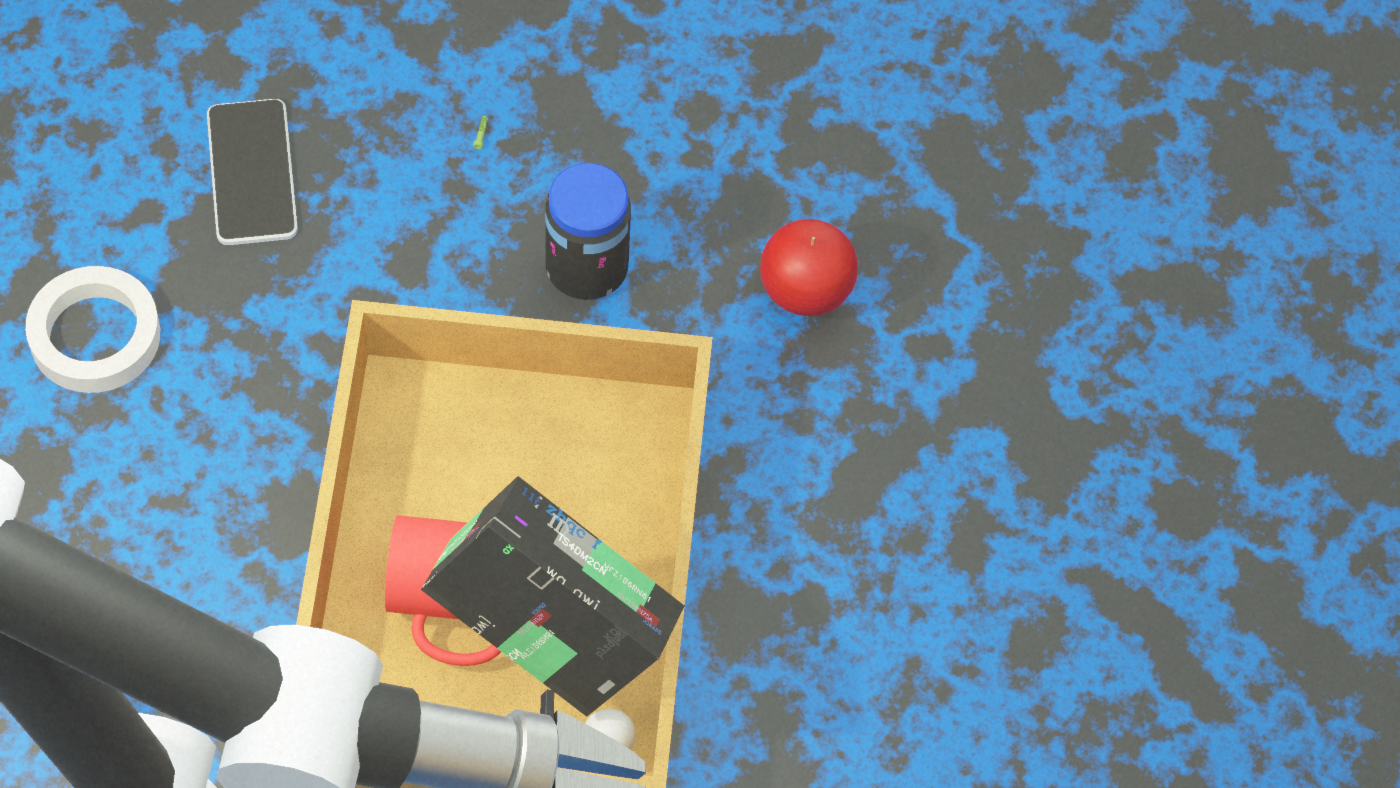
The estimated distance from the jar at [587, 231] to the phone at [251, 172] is 0.33 m.
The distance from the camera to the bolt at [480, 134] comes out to 2.58 m.
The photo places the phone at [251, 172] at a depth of 2.55 m.
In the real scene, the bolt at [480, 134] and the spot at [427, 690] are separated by 0.53 m, point to point.
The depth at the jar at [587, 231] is 2.42 m.
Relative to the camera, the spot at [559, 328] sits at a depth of 2.42 m.
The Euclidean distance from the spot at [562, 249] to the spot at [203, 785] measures 0.56 m.
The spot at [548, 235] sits 2.46 m from the camera.
